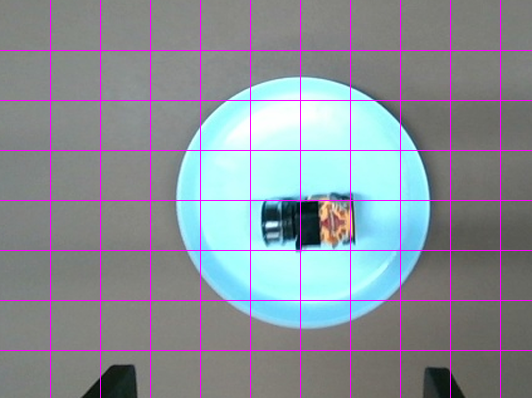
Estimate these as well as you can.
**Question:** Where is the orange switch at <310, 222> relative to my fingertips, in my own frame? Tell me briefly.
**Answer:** 0.9 cm right, 3.7 cm up and 18.4 cm forward, gripper frame.

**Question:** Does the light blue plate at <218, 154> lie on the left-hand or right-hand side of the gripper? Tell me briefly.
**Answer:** Left.

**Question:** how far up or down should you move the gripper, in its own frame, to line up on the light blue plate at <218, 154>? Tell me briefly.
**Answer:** Move 8.5 cm up.

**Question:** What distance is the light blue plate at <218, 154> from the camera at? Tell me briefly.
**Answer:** Estimated at 36.5 cm.

